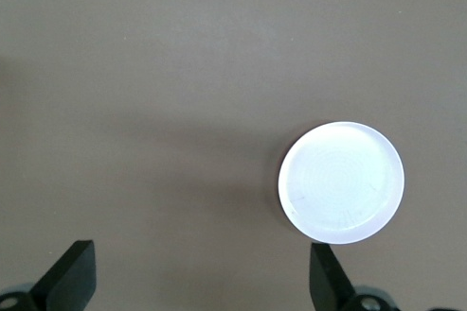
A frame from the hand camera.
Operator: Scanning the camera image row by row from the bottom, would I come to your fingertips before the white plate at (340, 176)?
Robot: yes
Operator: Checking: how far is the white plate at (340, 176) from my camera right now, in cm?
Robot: 54.8 centimetres
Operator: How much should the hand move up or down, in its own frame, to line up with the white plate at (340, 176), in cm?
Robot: 7.1 centimetres down
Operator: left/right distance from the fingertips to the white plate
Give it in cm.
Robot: 17.9 centimetres right
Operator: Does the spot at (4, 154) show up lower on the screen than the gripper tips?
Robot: no
